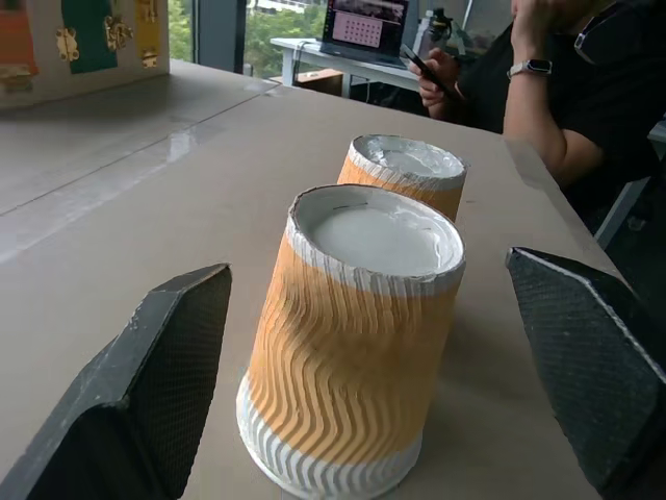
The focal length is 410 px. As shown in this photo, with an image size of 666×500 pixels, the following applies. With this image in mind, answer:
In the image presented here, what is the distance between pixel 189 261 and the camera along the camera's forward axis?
0.727 feet

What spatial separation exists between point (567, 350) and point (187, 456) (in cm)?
7.4

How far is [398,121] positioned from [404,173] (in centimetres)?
44.8

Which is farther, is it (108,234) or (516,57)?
(516,57)

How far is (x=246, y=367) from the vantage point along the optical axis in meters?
0.166

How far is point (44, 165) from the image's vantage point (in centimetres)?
28.9

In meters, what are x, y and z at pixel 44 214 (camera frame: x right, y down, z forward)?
(-0.169, -0.022, 0.238)

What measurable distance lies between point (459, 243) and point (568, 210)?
0.335m

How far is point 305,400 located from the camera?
11.2 centimetres

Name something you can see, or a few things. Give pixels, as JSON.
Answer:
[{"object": "seated person", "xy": [562, 94]}]

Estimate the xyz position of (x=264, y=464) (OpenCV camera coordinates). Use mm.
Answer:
(-22, 69, 132)

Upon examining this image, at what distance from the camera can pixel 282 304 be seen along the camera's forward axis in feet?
0.364

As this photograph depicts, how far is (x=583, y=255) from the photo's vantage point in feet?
1.005

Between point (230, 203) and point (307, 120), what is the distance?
0.804 feet

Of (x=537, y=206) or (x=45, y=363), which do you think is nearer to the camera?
(x=45, y=363)

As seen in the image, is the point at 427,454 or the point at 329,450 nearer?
the point at 329,450

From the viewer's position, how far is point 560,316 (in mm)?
80

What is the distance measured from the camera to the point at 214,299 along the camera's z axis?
98 millimetres
